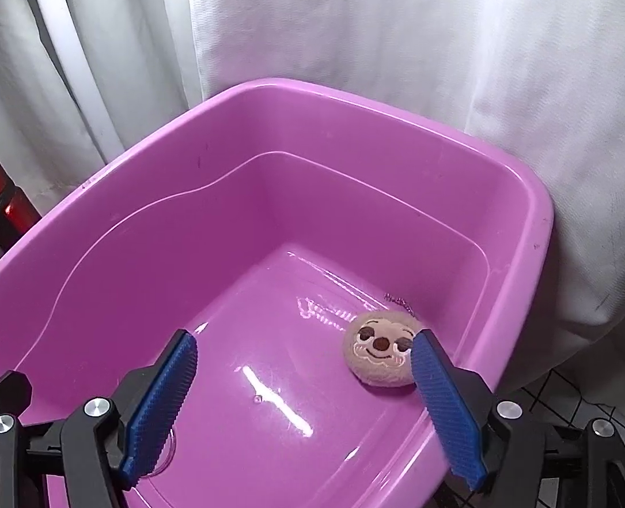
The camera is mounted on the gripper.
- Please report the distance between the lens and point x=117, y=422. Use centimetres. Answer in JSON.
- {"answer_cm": 6.9}
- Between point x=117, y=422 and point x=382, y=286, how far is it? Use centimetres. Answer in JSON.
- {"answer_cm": 28.0}
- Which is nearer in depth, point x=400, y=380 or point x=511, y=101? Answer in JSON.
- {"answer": "point x=511, y=101"}
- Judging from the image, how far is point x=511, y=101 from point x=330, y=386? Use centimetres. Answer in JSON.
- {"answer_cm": 25.5}
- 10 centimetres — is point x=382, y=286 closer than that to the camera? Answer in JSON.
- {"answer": false}
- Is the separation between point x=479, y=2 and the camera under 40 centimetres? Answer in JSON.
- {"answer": true}
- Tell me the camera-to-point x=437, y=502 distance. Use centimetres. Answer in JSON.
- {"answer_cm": 22.0}
